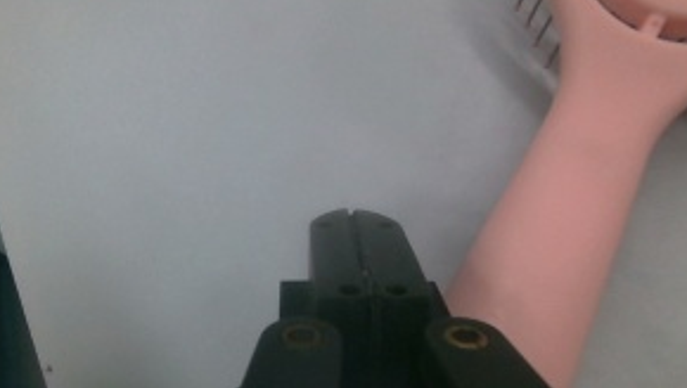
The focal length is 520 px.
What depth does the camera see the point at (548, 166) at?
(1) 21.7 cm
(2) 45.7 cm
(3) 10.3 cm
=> 3
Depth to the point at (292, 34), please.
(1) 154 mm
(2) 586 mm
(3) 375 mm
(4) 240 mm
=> 1
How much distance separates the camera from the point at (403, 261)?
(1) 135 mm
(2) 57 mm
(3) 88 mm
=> 3
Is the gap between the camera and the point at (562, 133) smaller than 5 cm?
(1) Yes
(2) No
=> 2
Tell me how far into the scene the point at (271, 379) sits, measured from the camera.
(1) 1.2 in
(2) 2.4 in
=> 2
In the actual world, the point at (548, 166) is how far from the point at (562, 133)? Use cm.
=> 0.7 cm
